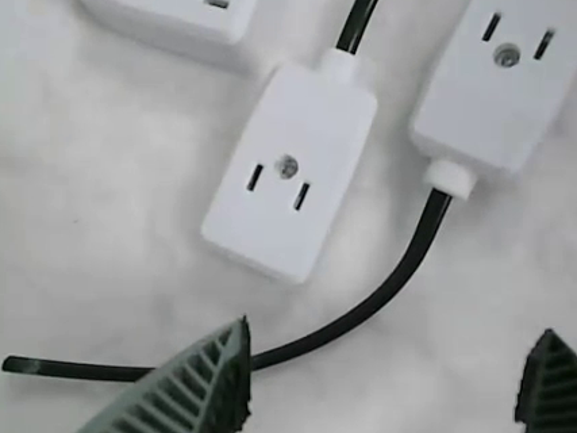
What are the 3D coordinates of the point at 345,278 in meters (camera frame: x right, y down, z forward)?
(0.013, 0.014, 0.142)

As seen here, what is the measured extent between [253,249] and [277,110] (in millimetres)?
30

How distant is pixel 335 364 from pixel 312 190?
0.041 meters

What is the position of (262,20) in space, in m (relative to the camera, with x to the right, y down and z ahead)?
(-0.006, -0.044, 0.140)

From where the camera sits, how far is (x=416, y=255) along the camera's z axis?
13.4 centimetres

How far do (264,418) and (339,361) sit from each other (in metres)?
0.022

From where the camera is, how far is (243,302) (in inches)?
5.62

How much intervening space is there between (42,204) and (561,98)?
0.120 meters

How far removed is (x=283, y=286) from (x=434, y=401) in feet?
0.137

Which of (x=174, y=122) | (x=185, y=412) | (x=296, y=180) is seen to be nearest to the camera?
(x=185, y=412)

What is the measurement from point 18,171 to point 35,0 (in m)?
0.044

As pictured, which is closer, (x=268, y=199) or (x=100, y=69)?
(x=268, y=199)

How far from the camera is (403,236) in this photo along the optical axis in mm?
140

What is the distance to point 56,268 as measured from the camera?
5.88 inches

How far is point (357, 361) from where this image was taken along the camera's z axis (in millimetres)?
138

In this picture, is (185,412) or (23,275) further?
(23,275)

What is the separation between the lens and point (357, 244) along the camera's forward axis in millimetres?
141

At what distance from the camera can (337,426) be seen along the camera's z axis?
0.452ft

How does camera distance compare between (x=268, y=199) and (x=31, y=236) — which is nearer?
(x=268, y=199)

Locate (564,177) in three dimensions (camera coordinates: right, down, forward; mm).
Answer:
(61, -8, 138)

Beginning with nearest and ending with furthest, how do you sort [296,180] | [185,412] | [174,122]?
[185,412] < [296,180] < [174,122]

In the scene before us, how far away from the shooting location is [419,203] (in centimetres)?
14.0

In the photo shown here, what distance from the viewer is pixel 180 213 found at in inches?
5.78
